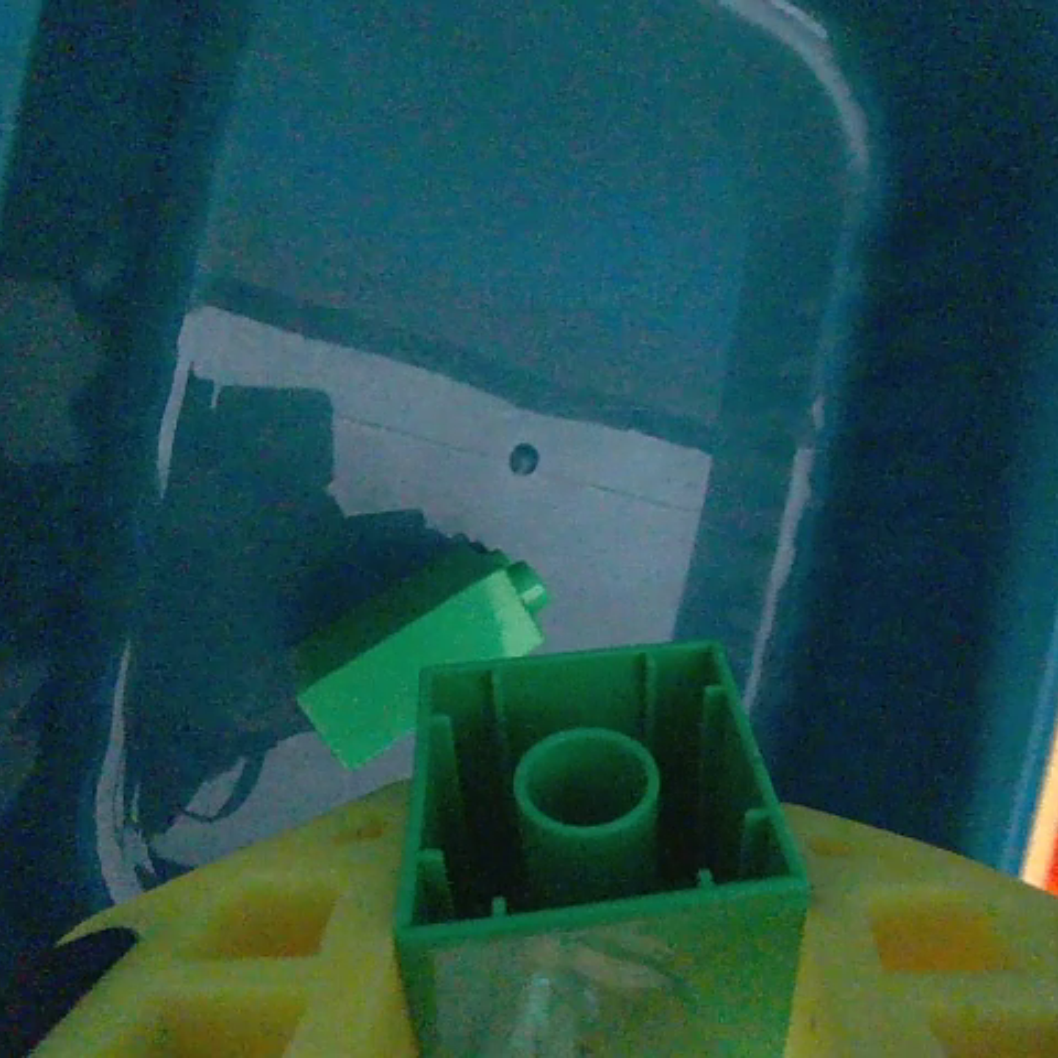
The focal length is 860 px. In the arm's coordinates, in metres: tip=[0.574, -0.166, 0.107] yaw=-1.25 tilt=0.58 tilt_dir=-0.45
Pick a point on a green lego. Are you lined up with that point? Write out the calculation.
Green lego: at (470, 607)
Going straight down, the gripper lands at: (606, 843)
Error right in the image ≈ -0.001 m
Error up in the image ≈ 0.018 m
Image right, in the arm's axes = (cos(yaw), sin(yaw)) = (cos(-1.25), sin(-1.25)) = (0.315, -0.949)
Image up, in the arm's axes = (-sin(yaw), cos(yaw)) = (0.949, 0.315)
Move = error right × image right + error up × image up = -0.001 × (0.315, -0.949) + 0.018 × (0.949, 0.315) = (0.017, 0.007) m
New position = tip + move = (0.574, -0.166) + (0.017, 0.007) = (0.591, -0.159) m
Distance to move = √(0.017² + 0.007²) = 0.018 m
Lined up (within 0.02 m)? 0.018 < 0.02, so yes
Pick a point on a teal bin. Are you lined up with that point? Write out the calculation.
Teal bin: at (724, 309)
Going straight down, the gripper lands at: (606, 843)
Error right in the image ≈ 0.062 m
Error up in the image ≈ 0.074 m
Image right, in the arm's axes = (cos(yaw), sin(yaw)) = (cos(-1.25), sin(-1.25)) = (0.315, -0.949)
Image up, in the arm's axes = (-sin(yaw), cos(yaw)) = (0.949, 0.315)
Move = error right × image right + error up × image up = 0.062 × (0.315, -0.949) + 0.074 × (0.949, 0.315) = (0.090, -0.036) m
New position = tip + move = (0.574, -0.166) + (0.090, -0.036) = (0.664, -0.202) m
Distance to move = √(0.090² + (-0.036)²) = 0.097 m
Lined up (within 0.02 m)? 0.097 ≥ 0.02, so no
